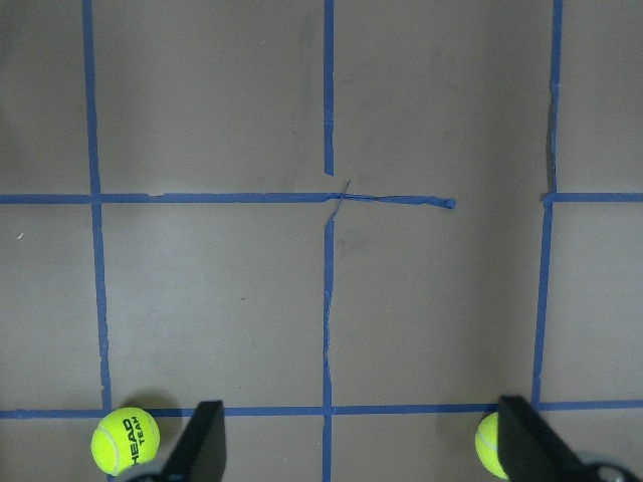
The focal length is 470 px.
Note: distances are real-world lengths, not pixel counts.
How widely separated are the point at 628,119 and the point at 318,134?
33.1 cm

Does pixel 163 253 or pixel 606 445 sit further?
pixel 606 445

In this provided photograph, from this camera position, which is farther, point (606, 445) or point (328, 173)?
point (606, 445)

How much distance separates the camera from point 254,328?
1.674ft

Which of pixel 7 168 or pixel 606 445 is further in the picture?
pixel 606 445

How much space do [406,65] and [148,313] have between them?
1.241 feet

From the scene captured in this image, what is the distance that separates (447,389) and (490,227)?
0.19 meters

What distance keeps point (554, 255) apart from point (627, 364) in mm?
158

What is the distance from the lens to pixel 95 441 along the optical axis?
18.19 inches

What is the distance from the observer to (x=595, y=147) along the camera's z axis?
498mm

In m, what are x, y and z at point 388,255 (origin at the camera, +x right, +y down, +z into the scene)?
(0.071, 0.014, 0.505)

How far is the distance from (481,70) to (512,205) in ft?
0.48

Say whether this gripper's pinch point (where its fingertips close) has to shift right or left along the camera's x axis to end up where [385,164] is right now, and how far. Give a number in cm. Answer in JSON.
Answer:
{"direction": "right", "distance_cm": 5.4}

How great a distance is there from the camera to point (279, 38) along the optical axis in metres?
0.47

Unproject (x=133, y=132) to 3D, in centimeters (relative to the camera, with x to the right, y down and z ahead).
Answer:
(-19.5, -11.4, 47.9)

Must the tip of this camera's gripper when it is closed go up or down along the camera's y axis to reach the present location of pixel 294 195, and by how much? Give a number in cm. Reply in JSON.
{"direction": "up", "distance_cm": 10.8}

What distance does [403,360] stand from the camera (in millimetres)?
521

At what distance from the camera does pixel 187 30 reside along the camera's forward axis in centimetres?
46.8

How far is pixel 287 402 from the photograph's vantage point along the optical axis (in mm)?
522

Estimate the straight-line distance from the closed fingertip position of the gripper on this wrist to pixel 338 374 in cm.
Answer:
37.1

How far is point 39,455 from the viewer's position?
0.52 m

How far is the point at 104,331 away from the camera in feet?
1.66

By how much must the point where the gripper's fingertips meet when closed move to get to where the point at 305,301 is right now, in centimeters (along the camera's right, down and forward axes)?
(-3.1, 0.7, 34.8)

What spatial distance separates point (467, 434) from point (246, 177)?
38.2 cm

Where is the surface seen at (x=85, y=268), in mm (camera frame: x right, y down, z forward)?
(-252, 27, 495)
